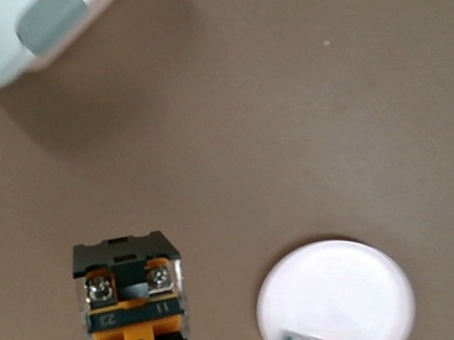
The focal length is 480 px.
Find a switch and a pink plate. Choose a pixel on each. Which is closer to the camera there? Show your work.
Switch: at (129, 301), depth ≈ 13.5 cm
Pink plate: at (342, 283), depth ≈ 60.5 cm
Compare the depths: 13.5 < 60.5
Answer: switch
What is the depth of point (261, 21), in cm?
55.9
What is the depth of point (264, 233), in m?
0.61
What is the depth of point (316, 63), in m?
0.56
